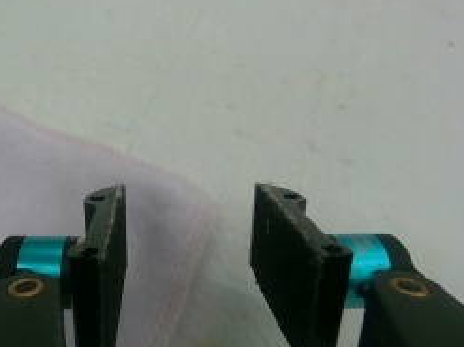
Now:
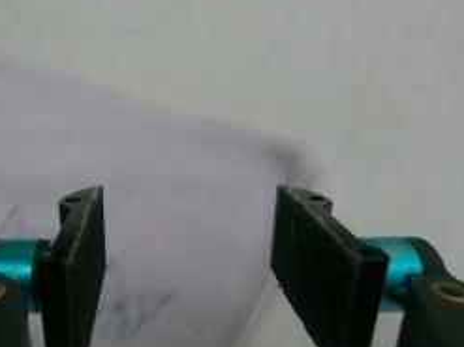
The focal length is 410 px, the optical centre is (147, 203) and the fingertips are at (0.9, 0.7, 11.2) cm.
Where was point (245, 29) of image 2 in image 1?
out of view
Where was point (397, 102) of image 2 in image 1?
[363, 86]
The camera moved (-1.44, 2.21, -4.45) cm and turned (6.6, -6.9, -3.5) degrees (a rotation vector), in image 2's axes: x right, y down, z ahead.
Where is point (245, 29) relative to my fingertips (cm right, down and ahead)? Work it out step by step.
Match in image 1: out of view, so can't triangulate
Depth by eye ≈ 24.0 cm
Right of the camera = (x - centre x) * depth / focal length = (245 - 147) * 24.0 / 410 = 5.7 cm
Down from the camera = (y - centre y) * depth / focal length = (29 - 203) * 24.0 / 410 = -10.2 cm
From the fingertips = (right, down, depth) - fingertips = (5.7, -10.2, 24.0) - (0.9, 0.7, 11.2) = (4.8, -10.9, 12.8) cm
Between the fingers? no
